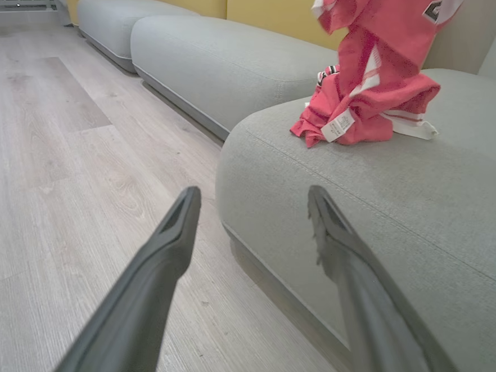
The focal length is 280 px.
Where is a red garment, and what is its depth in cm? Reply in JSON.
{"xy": [382, 1], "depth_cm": 34.3}
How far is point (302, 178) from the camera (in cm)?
42.1
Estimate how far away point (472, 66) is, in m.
1.160
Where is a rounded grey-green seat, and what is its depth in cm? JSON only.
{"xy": [461, 202], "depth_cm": 35.2}
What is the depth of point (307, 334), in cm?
53.8
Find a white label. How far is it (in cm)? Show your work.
Position in the image: (337, 126)
Opposite edges: (324, 137), (351, 116)
Size in pixels = √((351 − 324)² + (137 − 116)²) = 34 px
Actual size ≈ 4.9 cm
Depth = focal length × actual size / size in pixels = 280 × 4.9 / 34 = 40.4 cm
